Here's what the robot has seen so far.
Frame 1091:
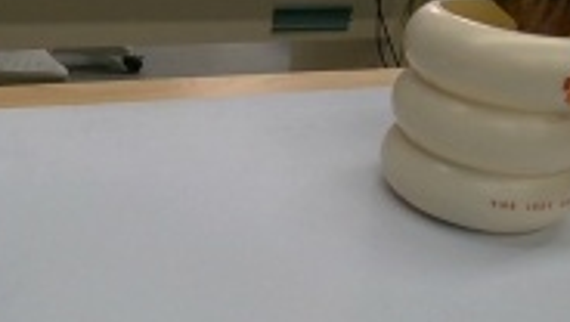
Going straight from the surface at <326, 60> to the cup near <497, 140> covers 145cm.
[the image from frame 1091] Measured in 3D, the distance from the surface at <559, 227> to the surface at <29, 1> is 126cm.
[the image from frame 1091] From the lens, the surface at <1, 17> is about 135cm away.
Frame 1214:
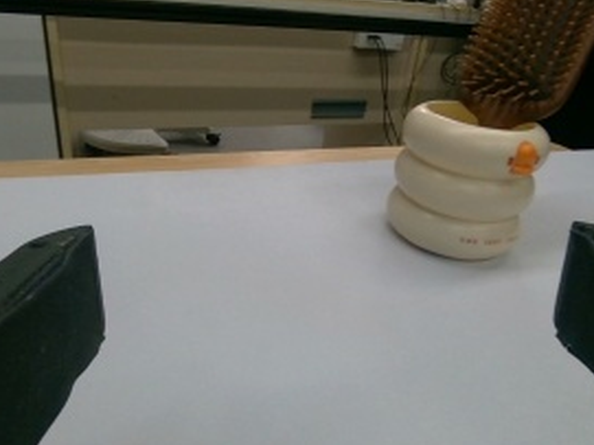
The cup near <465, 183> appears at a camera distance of 33cm.
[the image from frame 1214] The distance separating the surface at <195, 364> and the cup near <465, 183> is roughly 21cm.
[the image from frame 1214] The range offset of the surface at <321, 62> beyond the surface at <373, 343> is 129cm.
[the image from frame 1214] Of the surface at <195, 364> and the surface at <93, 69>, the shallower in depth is the surface at <195, 364>.
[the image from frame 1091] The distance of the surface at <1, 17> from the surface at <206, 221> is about 121cm.
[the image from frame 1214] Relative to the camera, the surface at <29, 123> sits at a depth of 128cm.
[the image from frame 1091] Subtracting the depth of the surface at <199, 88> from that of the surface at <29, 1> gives 83cm.
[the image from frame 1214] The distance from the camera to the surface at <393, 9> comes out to 143cm.
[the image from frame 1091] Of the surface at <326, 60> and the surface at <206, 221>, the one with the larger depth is the surface at <326, 60>.
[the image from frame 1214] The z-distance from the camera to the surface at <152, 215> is 37cm.
